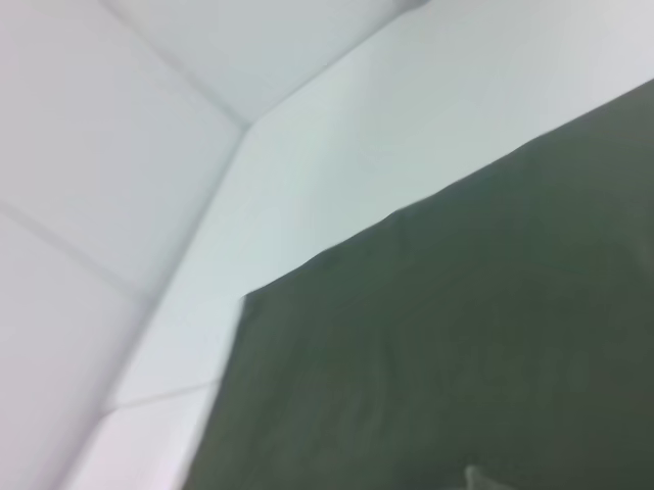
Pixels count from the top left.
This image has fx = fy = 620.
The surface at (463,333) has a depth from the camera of 45.3cm.
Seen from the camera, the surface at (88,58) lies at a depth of 100.4cm.
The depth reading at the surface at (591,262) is 40.5cm.
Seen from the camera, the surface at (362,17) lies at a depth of 99.5cm.
